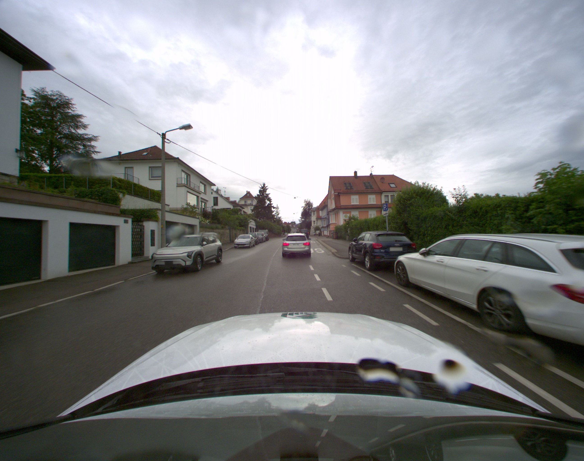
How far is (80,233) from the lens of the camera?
360 inches

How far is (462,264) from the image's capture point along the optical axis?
386 centimetres

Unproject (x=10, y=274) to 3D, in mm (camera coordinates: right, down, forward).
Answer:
(-9019, 1411, 6910)

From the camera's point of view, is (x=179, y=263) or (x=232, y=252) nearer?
(x=179, y=263)

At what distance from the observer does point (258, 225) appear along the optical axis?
53271 mm

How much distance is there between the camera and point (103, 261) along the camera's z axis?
34.2 ft

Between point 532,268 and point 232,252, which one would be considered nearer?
point 532,268

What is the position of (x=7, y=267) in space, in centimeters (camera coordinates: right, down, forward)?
(-901, 119, 681)

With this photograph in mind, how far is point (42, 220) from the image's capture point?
7.73m

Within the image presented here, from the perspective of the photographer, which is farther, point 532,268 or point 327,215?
point 327,215

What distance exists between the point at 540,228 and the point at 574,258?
4941mm

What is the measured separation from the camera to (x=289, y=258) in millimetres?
12413

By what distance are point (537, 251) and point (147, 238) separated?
1613cm

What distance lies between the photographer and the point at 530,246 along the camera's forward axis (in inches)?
117

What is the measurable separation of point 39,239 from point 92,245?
2.10 metres

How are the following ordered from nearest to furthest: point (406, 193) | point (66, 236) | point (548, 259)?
point (548, 259) → point (66, 236) → point (406, 193)

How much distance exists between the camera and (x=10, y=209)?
6758 millimetres

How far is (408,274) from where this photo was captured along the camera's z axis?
5.62 m

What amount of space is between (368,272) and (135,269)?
33.3ft

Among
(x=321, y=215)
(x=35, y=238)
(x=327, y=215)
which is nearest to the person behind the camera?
(x=35, y=238)

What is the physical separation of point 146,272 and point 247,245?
1289 centimetres

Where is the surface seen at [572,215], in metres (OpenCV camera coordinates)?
(6.67, -0.33, 5.28)

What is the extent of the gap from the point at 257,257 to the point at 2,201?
9788 mm
